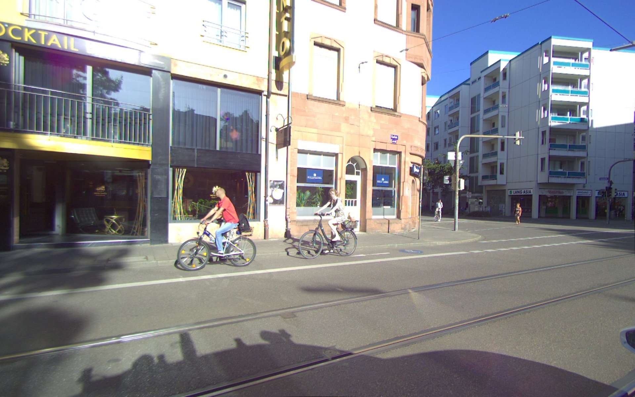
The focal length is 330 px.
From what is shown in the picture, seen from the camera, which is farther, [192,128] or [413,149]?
[413,149]

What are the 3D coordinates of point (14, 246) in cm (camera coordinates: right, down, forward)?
(-756, 110, 807)

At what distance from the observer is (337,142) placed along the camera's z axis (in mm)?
12836

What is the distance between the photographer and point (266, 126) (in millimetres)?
11144

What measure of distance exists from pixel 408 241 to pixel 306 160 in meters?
4.75

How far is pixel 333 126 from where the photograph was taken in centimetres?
1274

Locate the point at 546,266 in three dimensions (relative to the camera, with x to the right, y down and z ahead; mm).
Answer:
(5300, 1480, 7622)

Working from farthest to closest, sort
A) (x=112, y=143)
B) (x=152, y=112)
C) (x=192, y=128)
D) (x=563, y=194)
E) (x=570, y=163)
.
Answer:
(x=563, y=194)
(x=570, y=163)
(x=192, y=128)
(x=152, y=112)
(x=112, y=143)

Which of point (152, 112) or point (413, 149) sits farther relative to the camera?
point (413, 149)

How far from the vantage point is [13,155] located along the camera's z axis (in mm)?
8175

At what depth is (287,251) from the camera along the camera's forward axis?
9070 mm

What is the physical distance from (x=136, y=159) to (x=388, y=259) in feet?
26.0

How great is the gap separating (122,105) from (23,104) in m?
2.20

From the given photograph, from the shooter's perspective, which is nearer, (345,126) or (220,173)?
(345,126)

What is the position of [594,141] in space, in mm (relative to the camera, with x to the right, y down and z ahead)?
(30716, -6420, 36442)

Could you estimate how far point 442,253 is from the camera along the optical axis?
9128 millimetres

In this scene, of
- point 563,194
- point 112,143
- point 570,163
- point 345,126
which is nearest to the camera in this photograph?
point 112,143

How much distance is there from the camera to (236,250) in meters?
7.43

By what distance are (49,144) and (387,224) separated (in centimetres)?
1166

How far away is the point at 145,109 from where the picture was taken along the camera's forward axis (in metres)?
9.73

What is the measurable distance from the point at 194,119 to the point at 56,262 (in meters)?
5.44

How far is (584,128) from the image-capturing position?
3478cm

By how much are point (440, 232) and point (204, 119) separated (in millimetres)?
10620
